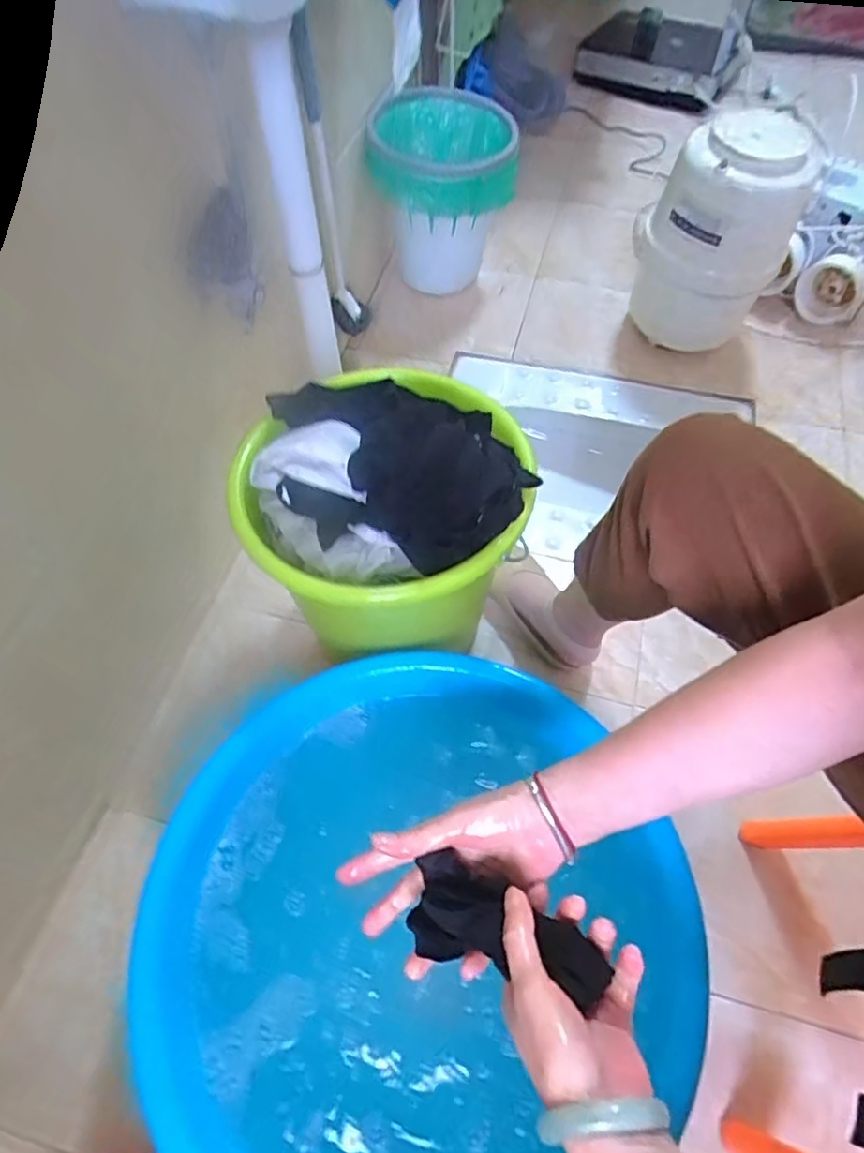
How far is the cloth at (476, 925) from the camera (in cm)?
40.3
